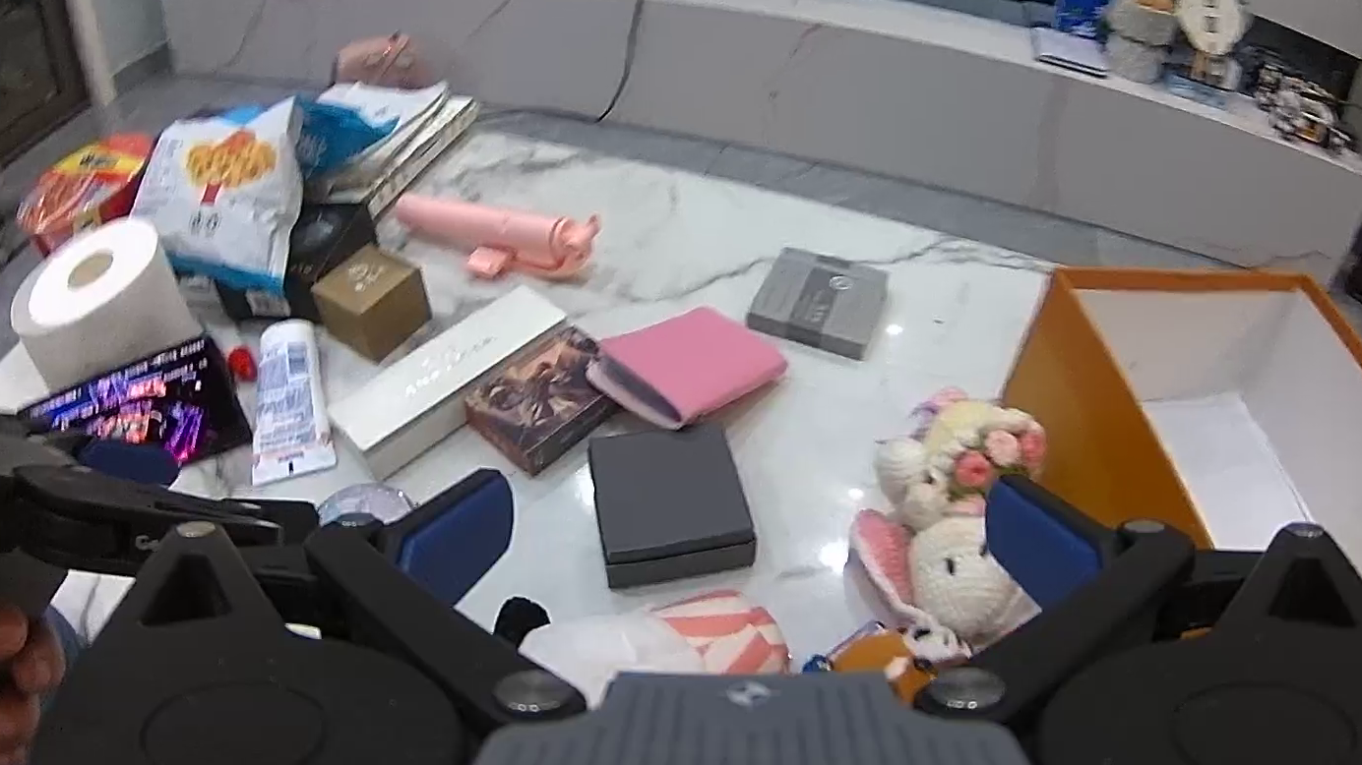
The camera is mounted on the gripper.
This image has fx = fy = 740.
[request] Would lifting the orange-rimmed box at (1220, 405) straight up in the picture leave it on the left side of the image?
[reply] No.
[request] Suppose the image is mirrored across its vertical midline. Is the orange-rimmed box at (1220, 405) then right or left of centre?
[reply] Left.
